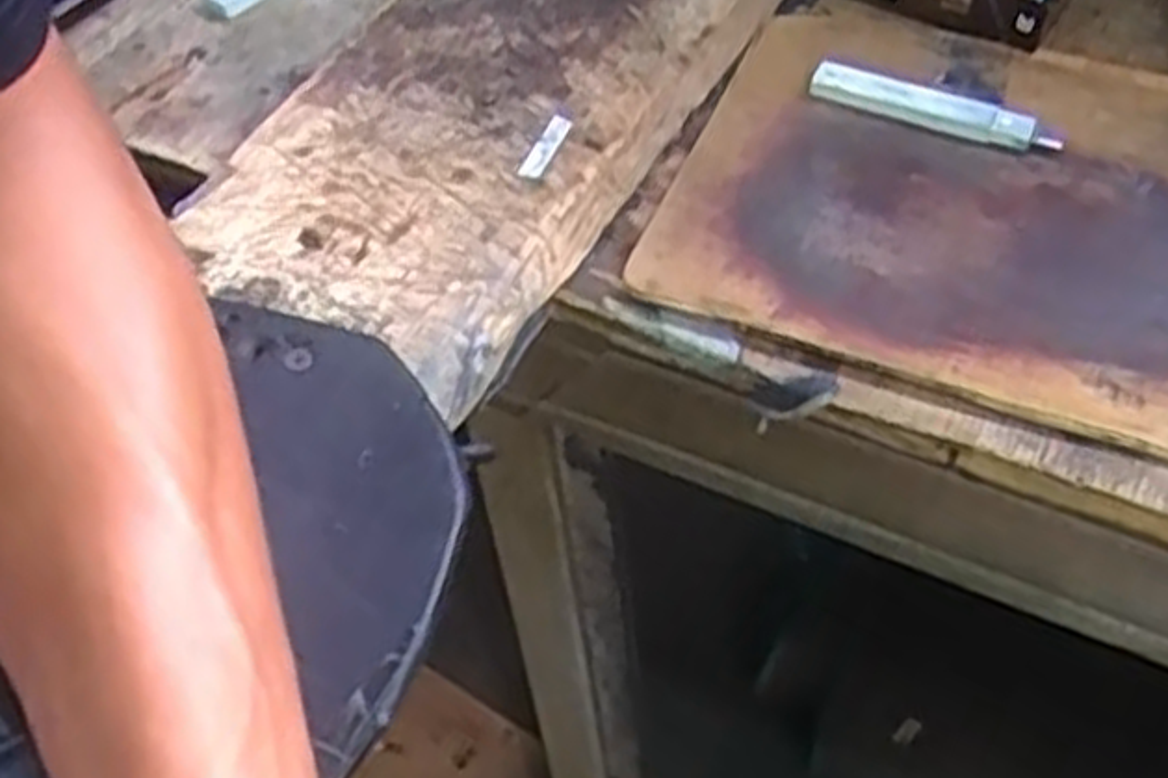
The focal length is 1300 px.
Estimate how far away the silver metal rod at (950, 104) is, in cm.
47.8
